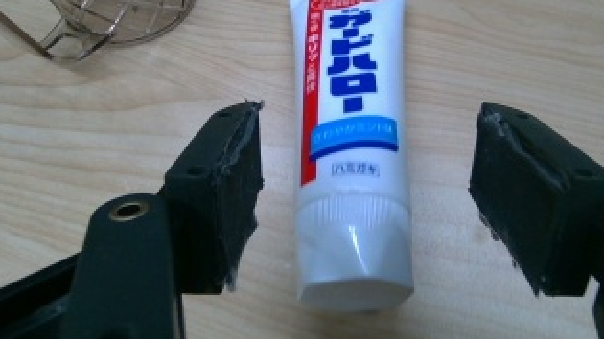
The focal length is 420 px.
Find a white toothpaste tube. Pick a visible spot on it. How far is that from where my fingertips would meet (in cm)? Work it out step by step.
Where the fingertips would meet: at (365, 142), depth ≈ 11.2 cm
White toothpaste tube: at (351, 217), depth ≈ 12.4 cm
Forward = object depth - fingertip depth = 12.4 - 11.2 = 1.2 cm
Right of the fingertips ≈ -0.3 cm
Down from the fingertips ≈ 2.3 cm
Total distance = sqrt(forward^2 + right^2 + down^2) = sqrt(1.2^2 + (-0.3)^2 + 2.3^2) = 2.6 cm
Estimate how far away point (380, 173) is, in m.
0.132
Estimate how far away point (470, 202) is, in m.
0.165
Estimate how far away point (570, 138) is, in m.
0.179
